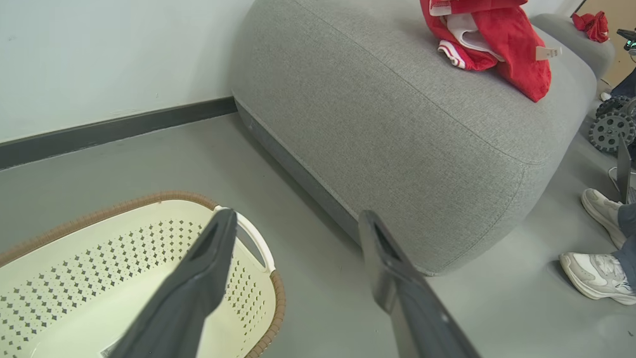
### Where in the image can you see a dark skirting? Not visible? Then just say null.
45,145

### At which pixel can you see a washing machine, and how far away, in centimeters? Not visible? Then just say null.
null

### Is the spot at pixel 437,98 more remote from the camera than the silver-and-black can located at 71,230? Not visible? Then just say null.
null

